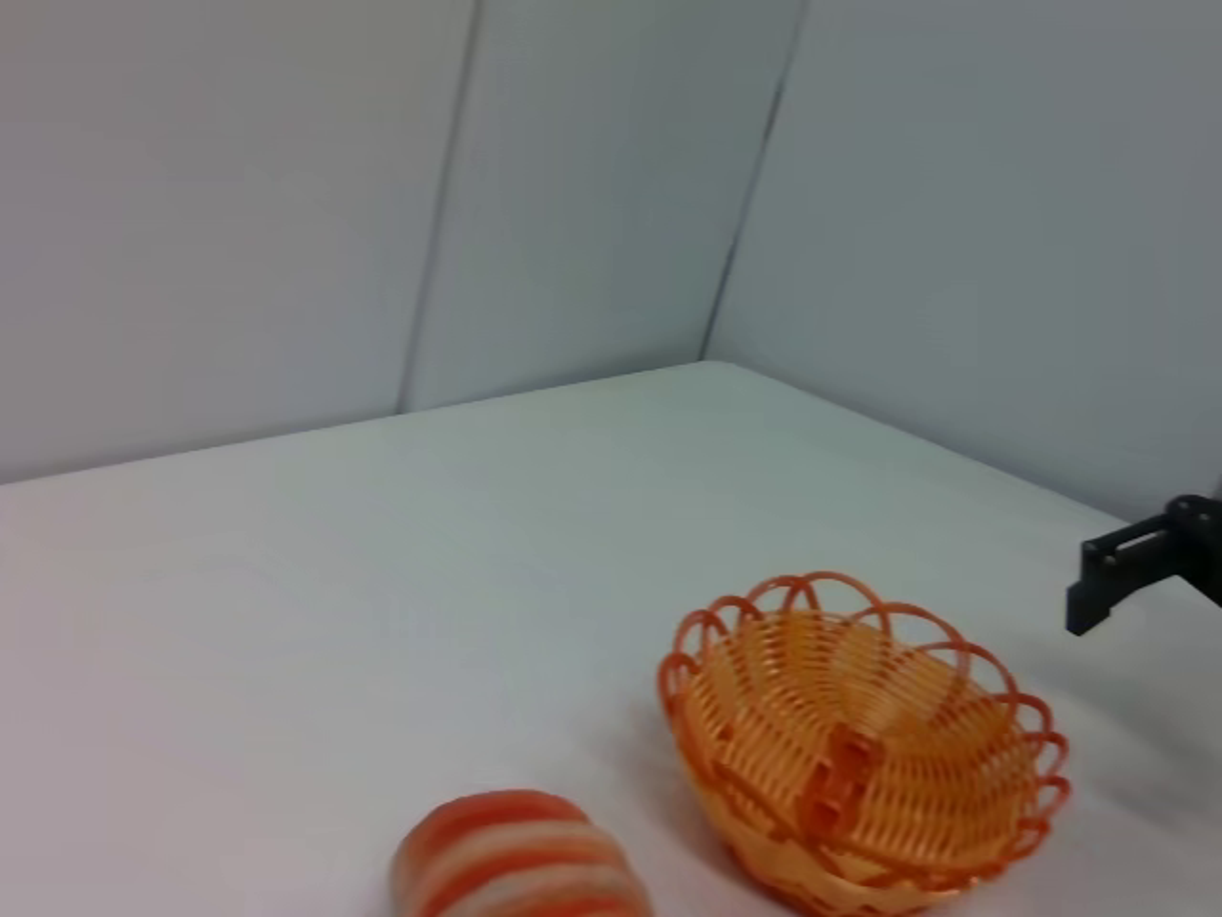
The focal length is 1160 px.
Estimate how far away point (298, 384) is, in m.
0.544
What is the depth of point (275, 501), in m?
0.483
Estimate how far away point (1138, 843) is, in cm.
42.0
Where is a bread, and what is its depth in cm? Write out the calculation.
Position in the image: (520, 862)
Opposite edges: (396, 853), (623, 853)
Size in pixels = 623 - 396 = 227 px
True size ~ 5.3 cm
Depth = focal length * true size / size in pixels = 1160 * 5.3 / 227 = 27.1 cm
